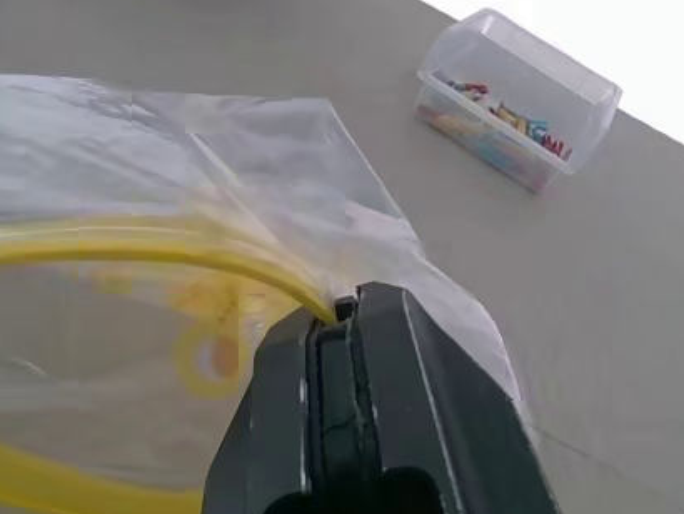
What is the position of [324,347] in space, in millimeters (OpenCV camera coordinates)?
(-2, 11, 80)

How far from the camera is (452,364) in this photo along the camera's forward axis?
0.07 metres

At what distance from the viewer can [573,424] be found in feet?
0.89

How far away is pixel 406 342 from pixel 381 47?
0.43 meters

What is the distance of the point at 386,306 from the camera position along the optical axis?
3.16 inches

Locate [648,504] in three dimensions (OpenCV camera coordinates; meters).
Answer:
(0.115, 0.093, 0.256)

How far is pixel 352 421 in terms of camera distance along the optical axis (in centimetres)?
6.9

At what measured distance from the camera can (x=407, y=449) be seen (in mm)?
61

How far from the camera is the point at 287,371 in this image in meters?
0.08

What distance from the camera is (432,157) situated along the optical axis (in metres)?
0.39

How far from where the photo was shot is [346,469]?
0.07 meters

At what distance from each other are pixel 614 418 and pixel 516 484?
0.25 metres

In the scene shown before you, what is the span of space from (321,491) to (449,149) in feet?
1.18

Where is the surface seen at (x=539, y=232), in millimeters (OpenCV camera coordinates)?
(110, -13, 379)

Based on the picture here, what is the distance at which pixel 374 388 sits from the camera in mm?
68
